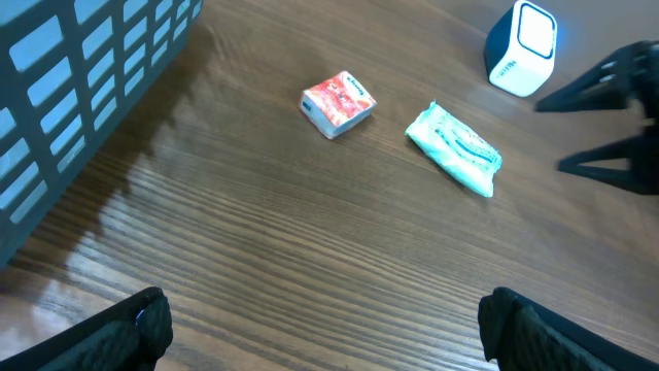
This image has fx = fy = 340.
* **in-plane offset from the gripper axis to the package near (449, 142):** Right 14 centimetres; down 5 centimetres
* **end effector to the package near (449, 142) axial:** 30 centimetres
